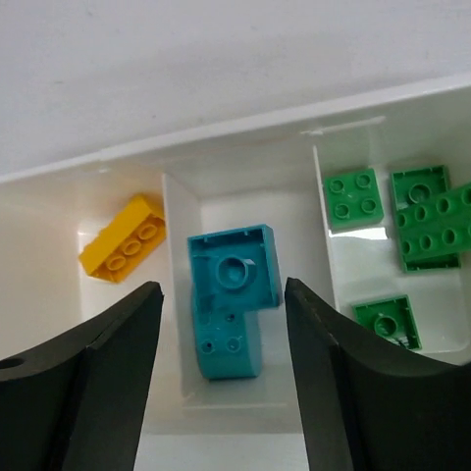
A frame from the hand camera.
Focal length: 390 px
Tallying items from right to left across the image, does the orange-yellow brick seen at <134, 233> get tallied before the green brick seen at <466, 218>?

no

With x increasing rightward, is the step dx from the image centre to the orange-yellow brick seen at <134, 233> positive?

no

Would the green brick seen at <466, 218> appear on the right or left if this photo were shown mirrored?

left

